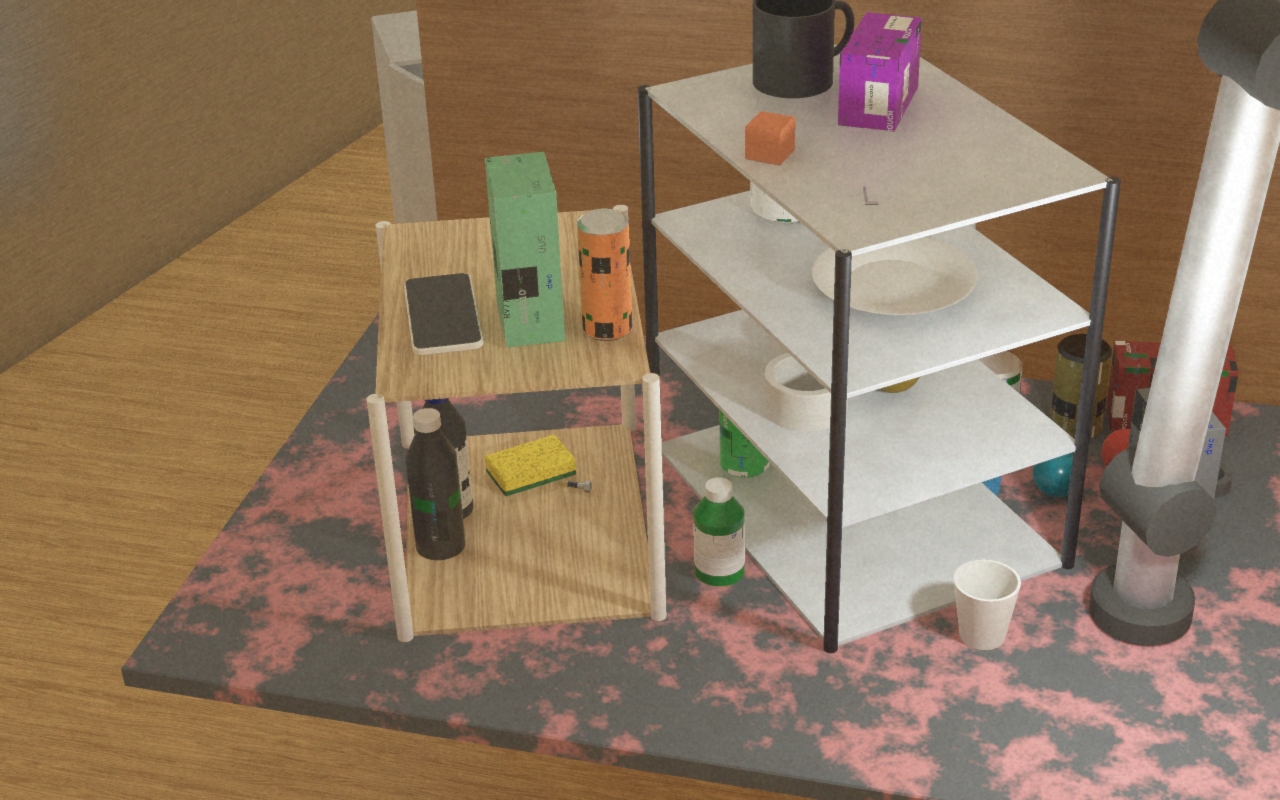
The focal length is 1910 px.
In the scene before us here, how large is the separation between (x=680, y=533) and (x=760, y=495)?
0.384 ft

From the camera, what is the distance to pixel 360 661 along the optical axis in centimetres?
207.7

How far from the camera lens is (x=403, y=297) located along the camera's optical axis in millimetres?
2104

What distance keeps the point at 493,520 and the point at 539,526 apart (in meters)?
0.057

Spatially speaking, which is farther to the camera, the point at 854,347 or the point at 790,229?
the point at 790,229

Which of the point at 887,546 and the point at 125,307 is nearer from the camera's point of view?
the point at 887,546

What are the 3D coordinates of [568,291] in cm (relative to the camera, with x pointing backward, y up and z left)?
(-210.4, 12.0, 7.9)

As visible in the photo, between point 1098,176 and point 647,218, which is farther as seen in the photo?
point 647,218

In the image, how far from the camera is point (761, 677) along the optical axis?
2036mm

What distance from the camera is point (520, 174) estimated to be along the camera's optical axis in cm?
195.6

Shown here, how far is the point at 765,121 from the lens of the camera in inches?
77.05

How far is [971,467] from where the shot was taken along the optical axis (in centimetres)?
205.8

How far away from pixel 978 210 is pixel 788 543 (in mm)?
524

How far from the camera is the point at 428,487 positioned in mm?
2154

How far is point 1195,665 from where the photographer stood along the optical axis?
2031mm

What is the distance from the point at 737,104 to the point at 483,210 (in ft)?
2.892

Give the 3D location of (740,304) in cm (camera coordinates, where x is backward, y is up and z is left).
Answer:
(-204.8, 10.3, -10.8)
